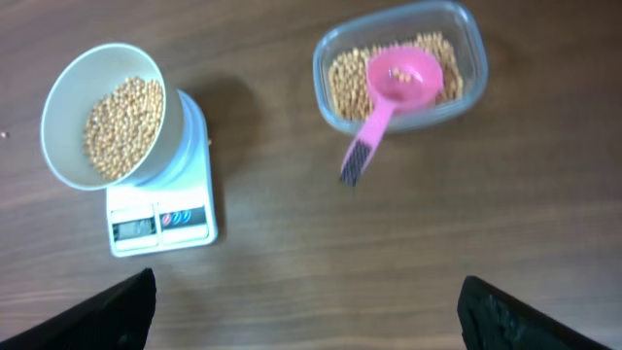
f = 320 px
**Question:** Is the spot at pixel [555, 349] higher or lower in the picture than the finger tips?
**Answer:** lower

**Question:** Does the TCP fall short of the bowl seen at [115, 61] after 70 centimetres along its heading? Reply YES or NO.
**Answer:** NO

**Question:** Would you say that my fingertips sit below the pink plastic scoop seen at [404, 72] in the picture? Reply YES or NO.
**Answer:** YES

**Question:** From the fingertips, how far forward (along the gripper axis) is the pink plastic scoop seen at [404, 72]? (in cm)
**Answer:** around 28.0 centimetres

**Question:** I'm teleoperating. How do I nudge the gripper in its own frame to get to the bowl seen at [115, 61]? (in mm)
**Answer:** left 235 millimetres, up 39 millimetres, forward 326 millimetres

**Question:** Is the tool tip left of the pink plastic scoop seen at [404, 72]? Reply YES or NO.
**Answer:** YES

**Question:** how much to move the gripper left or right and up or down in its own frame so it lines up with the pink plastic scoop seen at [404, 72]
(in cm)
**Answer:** right 10.2 centimetres, up 3.1 centimetres

